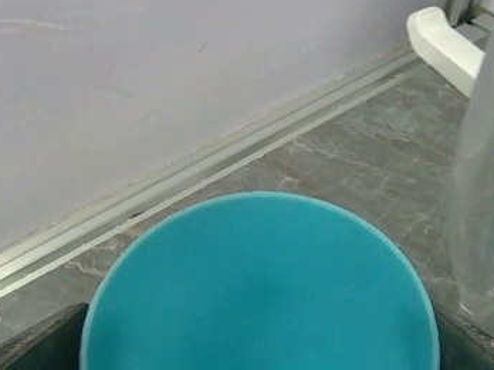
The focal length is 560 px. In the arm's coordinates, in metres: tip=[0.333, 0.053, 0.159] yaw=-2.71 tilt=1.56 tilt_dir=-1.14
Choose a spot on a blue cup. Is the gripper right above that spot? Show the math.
Blue cup: at (260, 366)
Where the gripper would land: (251, 365)
Offset right in the image ~ 0.003 m
Offset up in the image ~ 0.002 m
Image right, in the arm's axes = (cos(yaw), sin(yaw)) = (cos(-2.71), sin(-2.71)) = (-0.908, -0.418)
Image up, in the arm's axes = (-sin(yaw), cos(yaw)) = (0.418, -0.908)
Move = offset right * image right + offset up * image up = 0.003 * (-0.908, -0.418) + 0.002 * (0.418, -0.908) = (-0.002, -0.003) m
Goal = tip + move = (0.333, 0.053) + (-0.002, -0.003) = (0.331, 0.050) m
Distance to move = sqrt((-0.002)**2 + (-0.003)**2) = 0.004 m
Lined up (within 0.02 m)? 0.004 < 0.02, so yes
